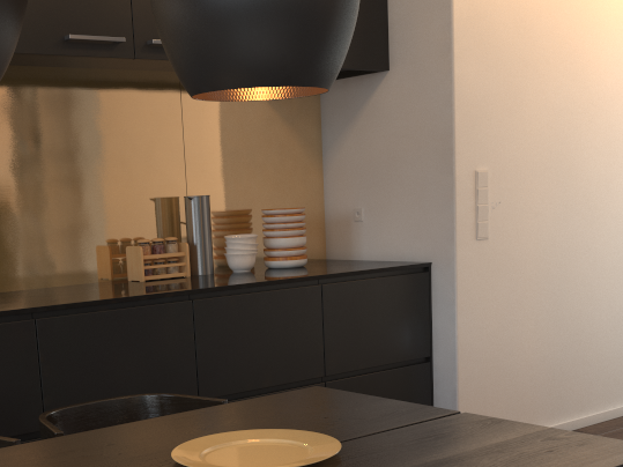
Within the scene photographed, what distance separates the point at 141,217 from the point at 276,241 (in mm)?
607

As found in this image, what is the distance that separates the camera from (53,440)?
230cm

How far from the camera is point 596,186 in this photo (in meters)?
5.11

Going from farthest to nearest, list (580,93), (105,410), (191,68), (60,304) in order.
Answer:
(580,93), (60,304), (105,410), (191,68)

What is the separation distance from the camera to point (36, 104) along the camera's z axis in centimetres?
413

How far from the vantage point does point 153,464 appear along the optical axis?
2.06m

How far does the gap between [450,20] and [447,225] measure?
0.84m

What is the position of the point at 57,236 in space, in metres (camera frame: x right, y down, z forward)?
(-1.04, 0.01, 4.17)

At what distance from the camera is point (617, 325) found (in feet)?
17.3

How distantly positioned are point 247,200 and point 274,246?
1.03 feet

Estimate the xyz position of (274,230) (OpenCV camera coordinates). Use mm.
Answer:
(-165, -10, 4595)

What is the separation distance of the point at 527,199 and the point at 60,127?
6.87 feet

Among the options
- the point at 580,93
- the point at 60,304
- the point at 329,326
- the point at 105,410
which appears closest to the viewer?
the point at 105,410

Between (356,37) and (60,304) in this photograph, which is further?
(356,37)

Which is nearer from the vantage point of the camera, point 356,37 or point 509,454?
point 509,454

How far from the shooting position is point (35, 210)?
13.5 ft

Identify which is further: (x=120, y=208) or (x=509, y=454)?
(x=120, y=208)

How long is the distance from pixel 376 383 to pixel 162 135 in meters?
1.41

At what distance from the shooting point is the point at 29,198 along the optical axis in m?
4.10

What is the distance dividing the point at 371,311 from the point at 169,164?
1.09 m

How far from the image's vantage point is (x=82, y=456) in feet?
7.06

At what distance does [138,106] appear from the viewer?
443 centimetres

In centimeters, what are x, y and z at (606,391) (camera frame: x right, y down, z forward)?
(150, 80, 521)
